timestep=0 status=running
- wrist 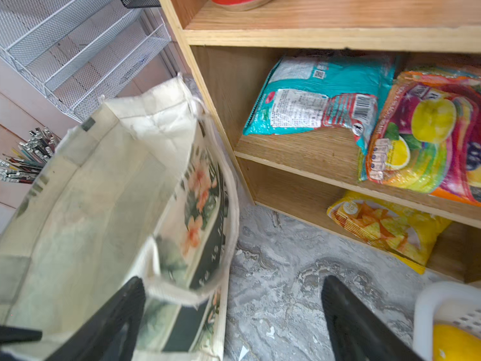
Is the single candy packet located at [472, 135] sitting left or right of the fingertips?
Right
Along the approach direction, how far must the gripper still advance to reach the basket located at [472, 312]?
6.7 cm
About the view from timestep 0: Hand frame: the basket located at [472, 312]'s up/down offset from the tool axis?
13.3 cm down
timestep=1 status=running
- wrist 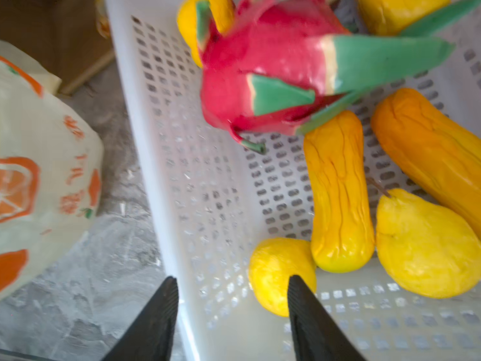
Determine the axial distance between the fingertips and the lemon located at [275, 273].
5.0 cm
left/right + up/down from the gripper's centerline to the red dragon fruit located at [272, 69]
2.6 cm right, then 7.7 cm up
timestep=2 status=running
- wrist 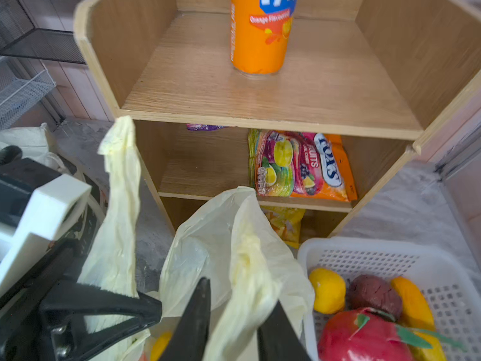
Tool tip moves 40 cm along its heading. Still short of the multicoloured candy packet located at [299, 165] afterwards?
No
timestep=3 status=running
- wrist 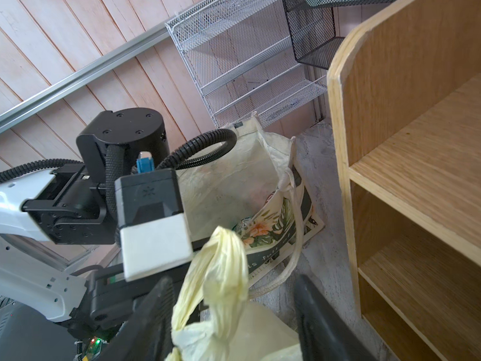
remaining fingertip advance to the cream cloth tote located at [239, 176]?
37.1 cm
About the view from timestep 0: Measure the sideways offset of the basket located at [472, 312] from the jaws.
24.3 cm right
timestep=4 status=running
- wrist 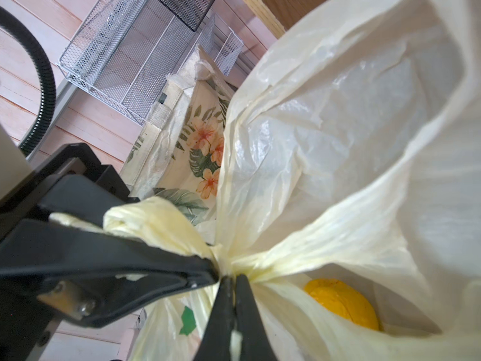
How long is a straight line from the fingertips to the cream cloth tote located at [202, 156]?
15.3 cm
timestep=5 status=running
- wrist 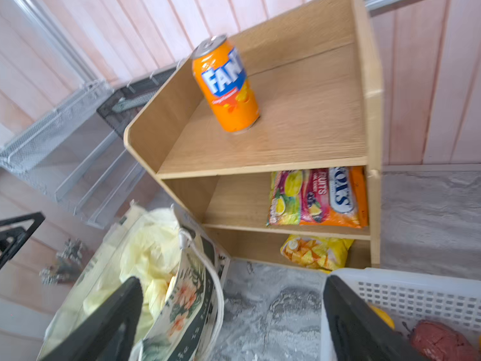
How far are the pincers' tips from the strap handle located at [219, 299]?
38.1 cm
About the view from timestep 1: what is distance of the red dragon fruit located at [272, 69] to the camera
13.2 cm
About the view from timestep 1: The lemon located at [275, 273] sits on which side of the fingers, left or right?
Right
